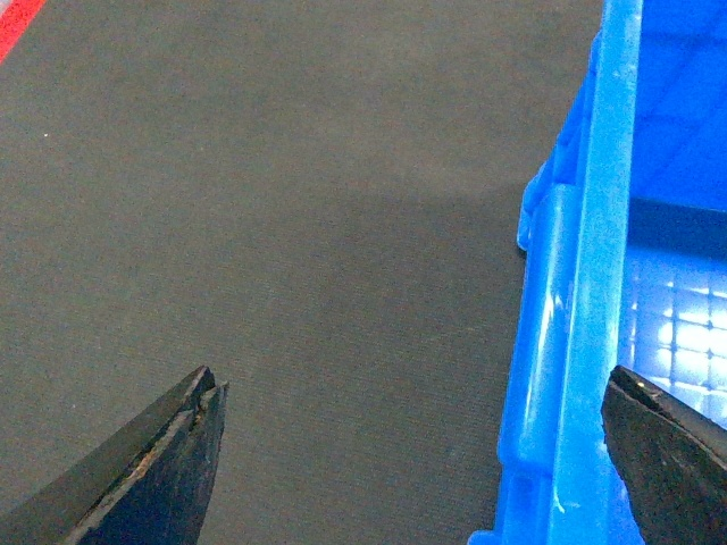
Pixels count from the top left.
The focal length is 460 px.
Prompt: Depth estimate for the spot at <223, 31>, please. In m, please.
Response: approx. 0.459 meters

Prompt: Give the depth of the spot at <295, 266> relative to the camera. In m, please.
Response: approx. 0.341 meters

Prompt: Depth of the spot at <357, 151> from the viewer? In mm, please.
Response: approx. 383 millimeters

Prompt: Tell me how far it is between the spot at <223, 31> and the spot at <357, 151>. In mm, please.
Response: approx. 214 millimeters

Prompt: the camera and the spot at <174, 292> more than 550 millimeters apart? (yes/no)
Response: no

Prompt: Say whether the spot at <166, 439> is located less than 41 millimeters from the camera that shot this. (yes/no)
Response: no

